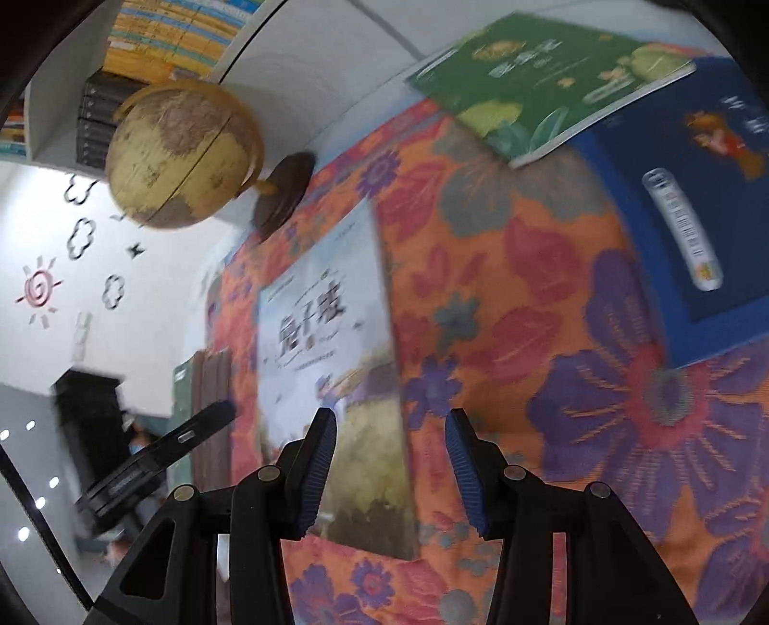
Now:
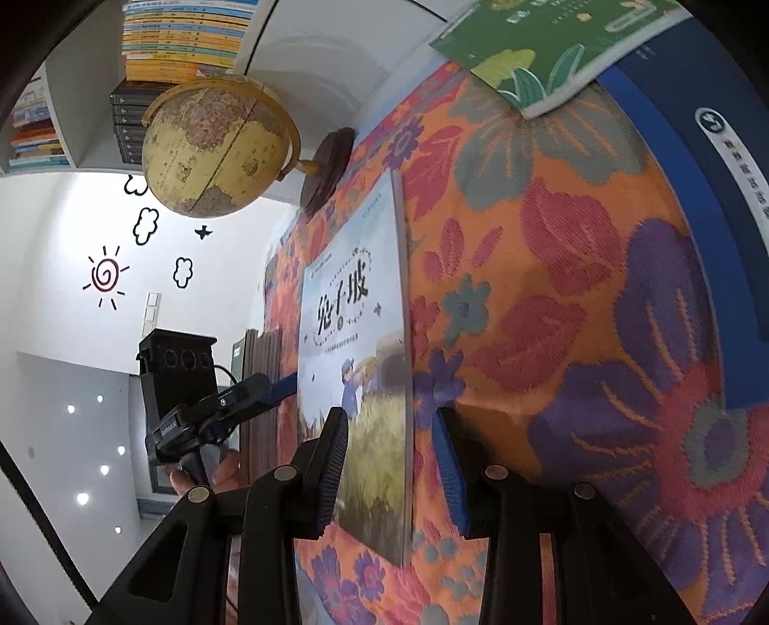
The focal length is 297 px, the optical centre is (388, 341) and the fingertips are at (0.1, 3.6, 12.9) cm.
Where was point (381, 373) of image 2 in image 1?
[367, 383]
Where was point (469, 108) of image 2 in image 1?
[451, 148]
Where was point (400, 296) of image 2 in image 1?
[383, 312]
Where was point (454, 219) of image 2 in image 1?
[440, 245]
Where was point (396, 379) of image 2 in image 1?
[384, 387]
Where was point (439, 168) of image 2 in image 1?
[421, 199]
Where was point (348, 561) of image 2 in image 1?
[342, 575]
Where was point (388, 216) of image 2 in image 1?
[364, 239]
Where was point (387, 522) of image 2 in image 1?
[390, 521]
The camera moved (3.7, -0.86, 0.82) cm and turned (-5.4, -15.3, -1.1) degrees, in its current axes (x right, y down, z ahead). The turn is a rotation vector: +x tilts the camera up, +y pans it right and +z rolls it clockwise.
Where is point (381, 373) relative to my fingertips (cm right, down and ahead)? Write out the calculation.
Same point in image 1: (367, 383)
Lens distortion: small
With the camera's turn undone = (367, 383) rotated by (5.4, 15.3, 1.1) degrees = (446, 355)
Disparity in x = 446 − 381 = 65 px
Pixels from centre = 446 − 388 = 58 px
Depth = (focal length × move right − pixels from centre × move ahead) ÷ disparity = (297 × 3.7 − 58 × 0.82) ÷ 65 = (1098.9 − 47.56) ÷ 65 = 1051.34 ÷ 65 = 16.2 cm
Right of the camera = (x − centre x) × depth ÷ focal length = (381 − 388) × 16.2 ÷ 297 = -0.4 cm
Down from the camera = (y − centre y) × depth ÷ focal length = (373 − 341) × 16.2 ÷ 297 = 1.7 cm
Offset = (right, down, depth) − fingertips = (-0.4, 1.7, 16.2) − (0.1, 3.6, 12.9) = (-0.5, -1.9, 3.3) cm
Between the fingers? no
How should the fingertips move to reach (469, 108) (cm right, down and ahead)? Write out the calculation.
Same point in image 1: (451, 148)
Lens distortion: large, but it has little effect on this depth
With the camera's turn undone = (451, 148) rotated by (5.4, 15.3, 1.1) degrees = (555, 83)
Disparity in x = 555 − 469 = 86 px
Pixels from centre = 555 − 388 = 167 px
Depth = (focal length × move right − pixels from centre × move ahead) ÷ disparity = (297 × 3.7 − 167 × 0.82) ÷ 86 = (1098.9 − 136.94) ÷ 86 = 961.96 ÷ 86 = 11.2 cm
Right of the camera ≈ 4.1 cm
Down from the camera ≈ -11.9 cm
Offset = (right, down, depth) − fingertips = (4.1, -11.9, 11.2) − (0.1, 3.6, 12.9) = (4.0, -15.5, -1.7) cm
Between the fingers? no
